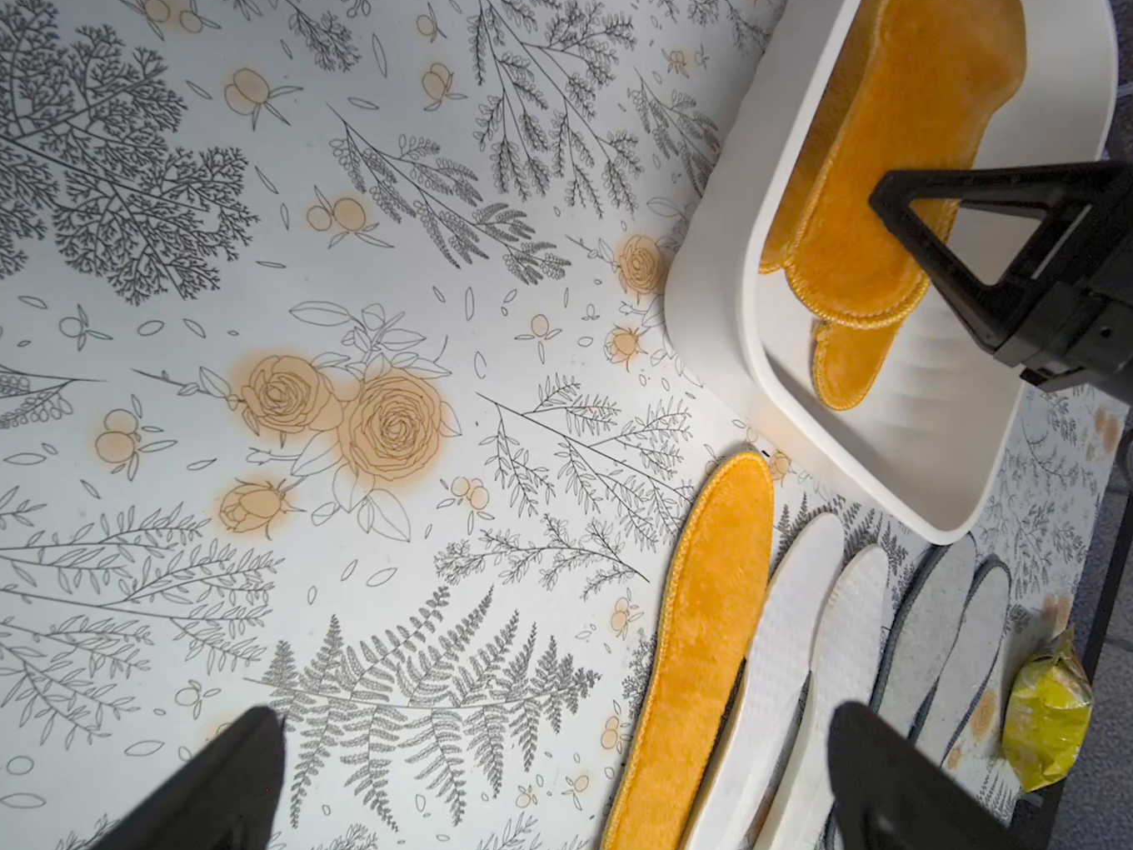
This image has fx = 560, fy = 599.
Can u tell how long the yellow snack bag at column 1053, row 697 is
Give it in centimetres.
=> ~14.7 centimetres
